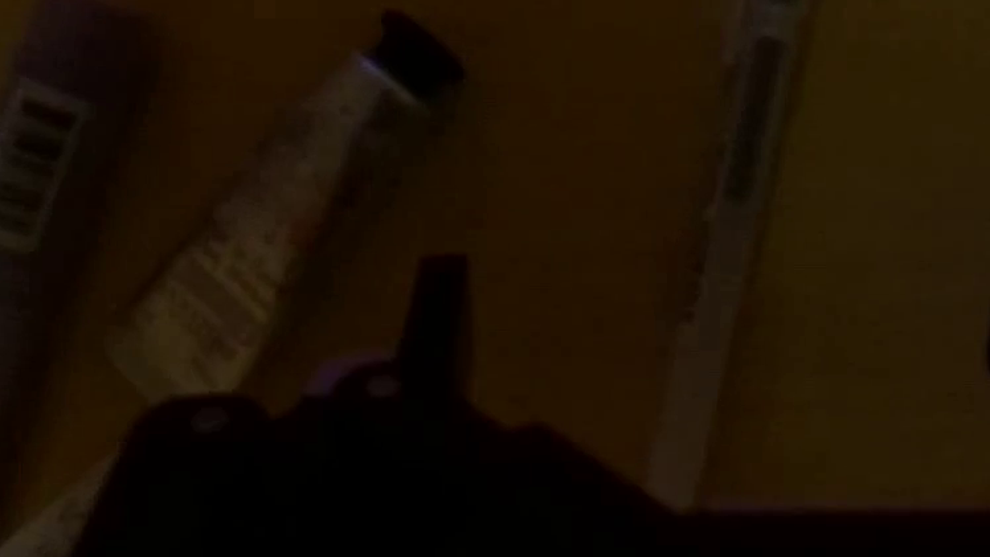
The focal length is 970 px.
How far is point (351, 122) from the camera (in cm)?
16.4
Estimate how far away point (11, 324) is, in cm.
15.8
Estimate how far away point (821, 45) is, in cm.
18.5
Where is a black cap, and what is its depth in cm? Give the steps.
Location: (406, 54)
Endpoints: (382, 32), (451, 88)
Apparent size = √((451 - 382)² + (88 - 32)²) = 89 px
True size ≈ 1.5 cm
Distance = focal length · true size / apparent size = 970 · 1.5 / 89 = 16.3 cm
